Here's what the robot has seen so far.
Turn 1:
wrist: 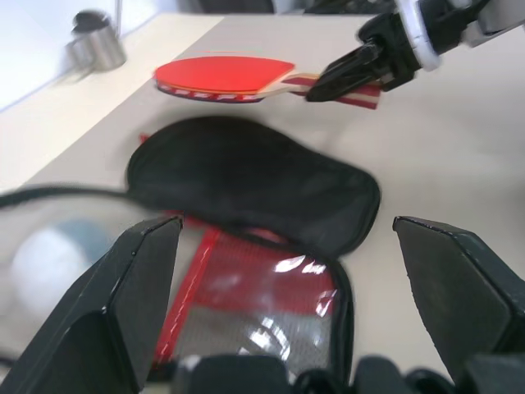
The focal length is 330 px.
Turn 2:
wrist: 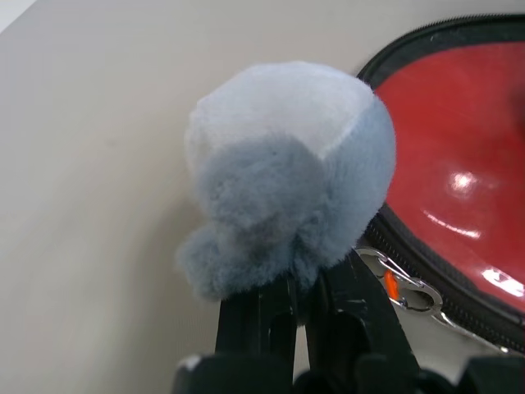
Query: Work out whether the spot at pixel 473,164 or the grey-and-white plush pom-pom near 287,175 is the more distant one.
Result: The spot at pixel 473,164.
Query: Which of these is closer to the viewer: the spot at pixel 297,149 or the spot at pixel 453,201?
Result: The spot at pixel 297,149.
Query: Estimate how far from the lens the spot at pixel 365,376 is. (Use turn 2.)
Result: Around 54 millimeters.
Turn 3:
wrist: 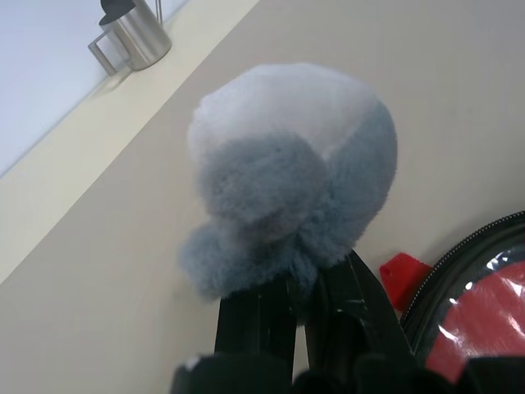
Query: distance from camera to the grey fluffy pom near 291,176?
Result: Around 60 millimeters.
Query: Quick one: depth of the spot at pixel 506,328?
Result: Around 131 millimeters.
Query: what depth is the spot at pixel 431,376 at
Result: Around 52 millimeters.
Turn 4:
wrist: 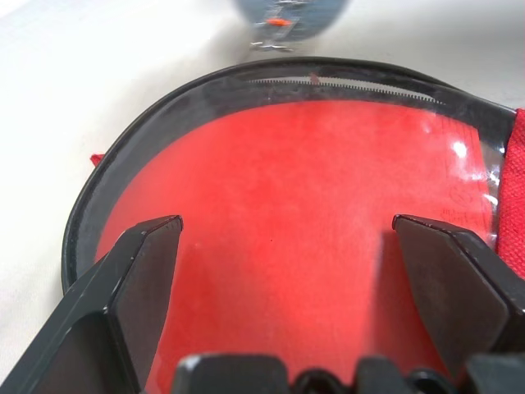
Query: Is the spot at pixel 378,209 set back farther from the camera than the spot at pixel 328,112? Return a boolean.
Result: False
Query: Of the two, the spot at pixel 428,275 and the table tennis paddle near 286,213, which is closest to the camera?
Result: The spot at pixel 428,275.
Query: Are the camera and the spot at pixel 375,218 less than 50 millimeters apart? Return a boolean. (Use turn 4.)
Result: False
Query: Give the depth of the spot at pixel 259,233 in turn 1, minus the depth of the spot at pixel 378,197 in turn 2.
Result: 201 millimeters.
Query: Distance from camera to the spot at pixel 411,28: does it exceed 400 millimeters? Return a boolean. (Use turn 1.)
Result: False
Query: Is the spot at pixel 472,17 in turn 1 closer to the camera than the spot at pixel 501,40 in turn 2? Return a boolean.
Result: False
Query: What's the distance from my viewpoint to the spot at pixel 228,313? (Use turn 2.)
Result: Around 61 millimeters.
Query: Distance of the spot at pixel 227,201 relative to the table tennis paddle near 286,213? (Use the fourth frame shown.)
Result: Around 23 millimeters.
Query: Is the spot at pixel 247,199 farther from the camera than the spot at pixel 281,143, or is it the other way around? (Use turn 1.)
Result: The spot at pixel 281,143.
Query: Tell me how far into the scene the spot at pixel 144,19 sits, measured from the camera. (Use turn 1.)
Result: Around 765 millimeters.
